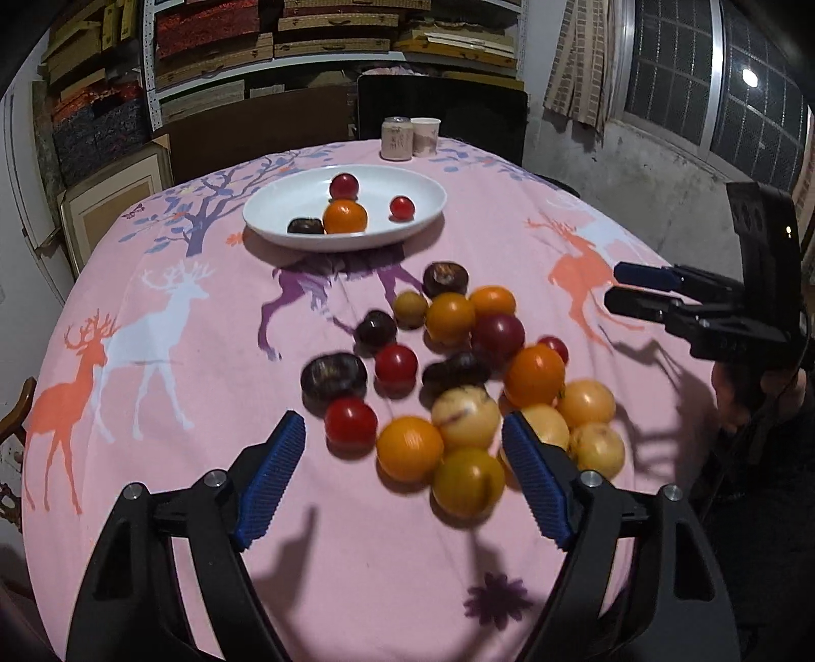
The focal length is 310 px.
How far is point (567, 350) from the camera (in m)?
0.21
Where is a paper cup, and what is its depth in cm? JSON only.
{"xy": [426, 135], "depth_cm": 56.0}
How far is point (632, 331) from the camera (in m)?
0.26
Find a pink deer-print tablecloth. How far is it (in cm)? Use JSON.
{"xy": [178, 356], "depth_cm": 21.2}
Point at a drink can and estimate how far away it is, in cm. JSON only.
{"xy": [398, 138], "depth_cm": 53.3}
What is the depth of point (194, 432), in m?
0.17
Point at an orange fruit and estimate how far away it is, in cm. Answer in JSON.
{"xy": [410, 447], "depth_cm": 15.2}
